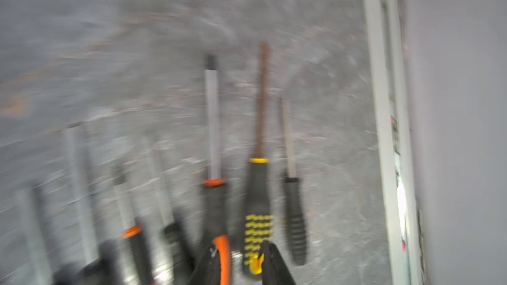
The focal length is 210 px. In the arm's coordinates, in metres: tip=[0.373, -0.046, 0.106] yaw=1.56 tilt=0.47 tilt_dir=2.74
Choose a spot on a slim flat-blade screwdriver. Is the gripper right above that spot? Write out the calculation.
Slim flat-blade screwdriver: pixel (293, 211)
Going straight down, the gripper lands at: (222, 204)
Error right in the image ≈ 0.066 m
Error up in the image ≈ -0.013 m
Image right, in the arm's axes = (cos(yaw), sin(yaw)) = (cos(1.56), sin(1.56)) = (0.011, 1.000)
Image up, in the arm's axes = (-sin(yaw), cos(yaw)) = (-1.000, 0.011)
Move = error right × image right + error up × image up = 0.066 × (0.011, 1.000) + (-0.013) × (-1.000, 0.011) = (0.014, 0.066) m
Target = tip + move = (0.373, -0.046) + (0.014, 0.066) = (0.387, 0.020) m
Distance to move = √(0.014² + 0.066²) = 0.067 m
Lined up (within 0.02 m)? 0.067 ≥ 0.02, so no
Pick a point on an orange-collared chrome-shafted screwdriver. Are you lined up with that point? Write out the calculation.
Orange-collared chrome-shafted screwdriver: pixel (214, 189)
Going straight down, the gripper lands at: (222, 204)
Error right in the image ≈ -0.006 m
Error up in the image ≈ 0.012 m
Image right, in the arm's axes = (cos(yaw), sin(yaw)) = (cos(1.56), sin(1.56)) = (0.011, 1.000)
Image up, in the arm's axes = (-sin(yaw), cos(yaw)) = (-1.000, 0.011)
Move = error right × image right + error up × image up = -0.006 × (0.011, 1.000) + 0.012 × (-1.000, 0.011) = (-0.012, -0.006) m
Target = tip + move = (0.373, -0.046) + (-0.012, -0.006) = (0.361, -0.052) m
Distance to move = √((-0.012)² + (-0.006)²) = 0.013 m
Lined up (within 0.02 m)? 0.013 < 0.02, so yes
